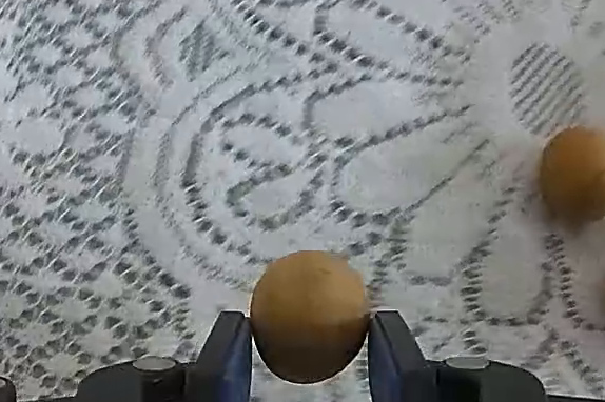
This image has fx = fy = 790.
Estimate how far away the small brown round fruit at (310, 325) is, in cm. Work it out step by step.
True span ≈ 2.6 cm
Edges: (298, 251), (320, 381)
Span in the image = √((320 − 298)² + (381 − 251)²) = 132 px
Distance = focal length × true span ÷ span in the image = 790 × 2.6 ÷ 132 = 15.6 cm
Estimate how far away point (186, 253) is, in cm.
21.0
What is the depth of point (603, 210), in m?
0.214
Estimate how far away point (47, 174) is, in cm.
21.7
